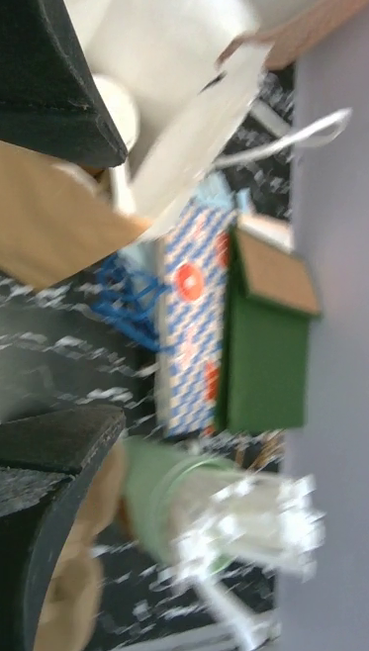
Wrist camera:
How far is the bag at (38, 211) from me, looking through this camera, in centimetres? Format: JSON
{"result_cm": 29.9}

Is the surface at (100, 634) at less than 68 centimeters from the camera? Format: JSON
{"result": true}

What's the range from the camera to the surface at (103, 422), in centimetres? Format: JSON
{"result_cm": 13.0}

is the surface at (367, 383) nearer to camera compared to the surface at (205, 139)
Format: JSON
{"result": false}

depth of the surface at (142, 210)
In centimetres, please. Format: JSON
{"result_cm": 33.6}

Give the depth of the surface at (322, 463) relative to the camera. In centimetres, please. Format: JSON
{"result_cm": 63.7}

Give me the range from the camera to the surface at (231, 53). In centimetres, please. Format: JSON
{"result_cm": 35.8}

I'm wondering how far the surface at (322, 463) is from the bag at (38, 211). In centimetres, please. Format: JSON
{"result_cm": 53.4}

